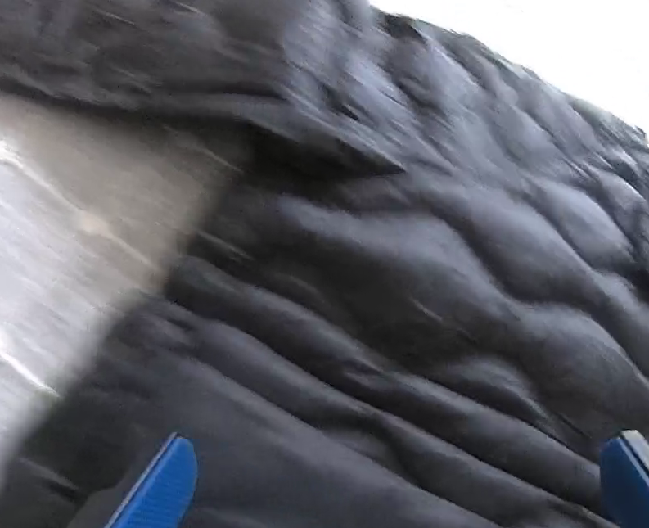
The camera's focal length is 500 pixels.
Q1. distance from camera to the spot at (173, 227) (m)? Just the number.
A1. 0.23

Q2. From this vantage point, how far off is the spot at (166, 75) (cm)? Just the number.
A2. 25

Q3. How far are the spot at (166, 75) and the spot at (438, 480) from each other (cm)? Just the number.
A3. 24

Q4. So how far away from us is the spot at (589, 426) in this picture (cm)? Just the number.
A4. 20

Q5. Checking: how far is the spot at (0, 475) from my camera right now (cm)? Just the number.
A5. 15

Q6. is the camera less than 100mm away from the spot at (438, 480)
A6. no

